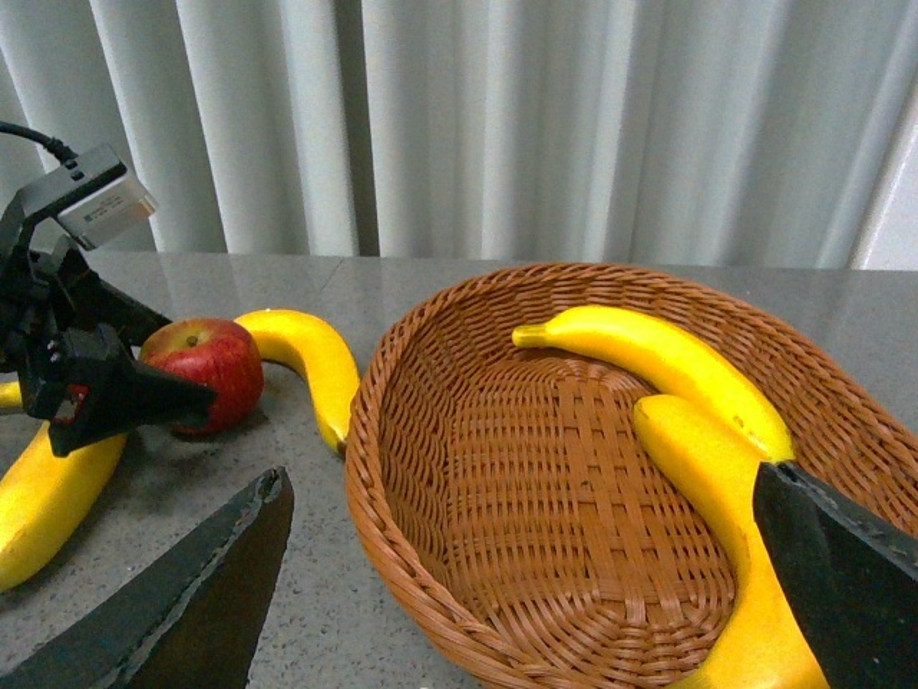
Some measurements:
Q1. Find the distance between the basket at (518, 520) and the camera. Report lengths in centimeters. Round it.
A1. Somewhere near 28 cm.

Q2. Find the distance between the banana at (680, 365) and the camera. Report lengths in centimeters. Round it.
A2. Somewhere near 35 cm.

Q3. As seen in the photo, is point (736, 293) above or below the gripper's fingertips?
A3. In the photo, point (736, 293) is above the gripper's fingertips.

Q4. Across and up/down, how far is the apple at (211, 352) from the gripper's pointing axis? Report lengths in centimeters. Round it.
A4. Go 15 cm left and 10 cm down.

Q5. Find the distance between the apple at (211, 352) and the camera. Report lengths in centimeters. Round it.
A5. Somewhere near 33 cm.

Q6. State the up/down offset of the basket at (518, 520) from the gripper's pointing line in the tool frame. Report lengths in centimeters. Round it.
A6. Moving 14 cm down aligns it.

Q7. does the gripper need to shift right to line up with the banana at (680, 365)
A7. yep

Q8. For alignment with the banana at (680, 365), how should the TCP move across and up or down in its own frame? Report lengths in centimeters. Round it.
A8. It's 12 cm right and 11 cm down.

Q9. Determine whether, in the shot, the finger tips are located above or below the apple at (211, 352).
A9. The finger tips appear below the apple at (211, 352) in the shot.

